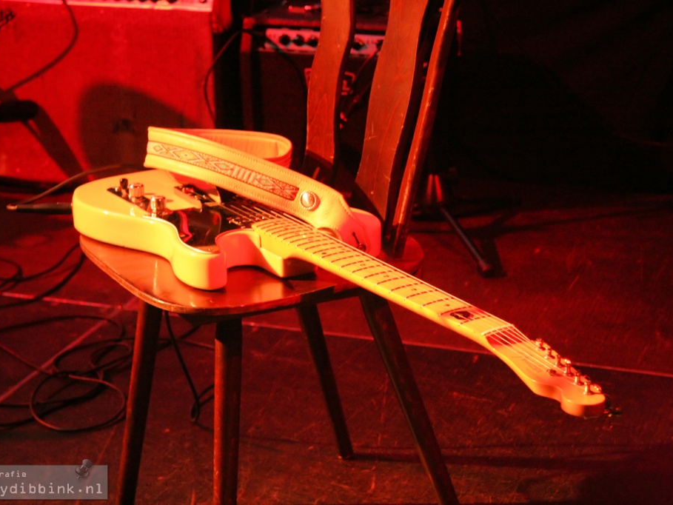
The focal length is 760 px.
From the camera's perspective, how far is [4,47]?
2.58m

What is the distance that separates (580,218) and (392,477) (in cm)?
153

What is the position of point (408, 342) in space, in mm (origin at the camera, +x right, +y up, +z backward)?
(161, -201, -1700)

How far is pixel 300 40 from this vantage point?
2.48 m

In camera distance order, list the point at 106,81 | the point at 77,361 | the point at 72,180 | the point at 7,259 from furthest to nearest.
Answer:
the point at 106,81 → the point at 7,259 → the point at 77,361 → the point at 72,180

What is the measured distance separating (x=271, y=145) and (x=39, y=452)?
680mm

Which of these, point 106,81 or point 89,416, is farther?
point 106,81

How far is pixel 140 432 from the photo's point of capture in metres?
1.02

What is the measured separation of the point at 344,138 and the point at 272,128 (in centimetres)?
27

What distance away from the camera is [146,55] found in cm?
250

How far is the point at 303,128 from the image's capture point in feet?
8.61

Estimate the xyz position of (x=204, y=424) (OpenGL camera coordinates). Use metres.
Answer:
(-0.24, -0.31, -1.37)

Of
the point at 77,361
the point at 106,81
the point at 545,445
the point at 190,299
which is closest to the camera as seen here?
the point at 190,299

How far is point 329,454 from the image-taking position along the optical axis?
4.24 feet

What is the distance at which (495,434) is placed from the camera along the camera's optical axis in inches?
53.3

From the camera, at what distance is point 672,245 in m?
2.28

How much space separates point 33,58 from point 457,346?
181 centimetres

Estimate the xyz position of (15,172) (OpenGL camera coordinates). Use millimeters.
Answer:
(-1158, 287, -2717)

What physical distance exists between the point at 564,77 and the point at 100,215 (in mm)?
2167

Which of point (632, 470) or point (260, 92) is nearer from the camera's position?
point (632, 470)

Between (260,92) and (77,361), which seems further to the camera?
(260,92)

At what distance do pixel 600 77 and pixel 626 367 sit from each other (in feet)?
4.60

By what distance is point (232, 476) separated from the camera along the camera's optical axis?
0.85 m
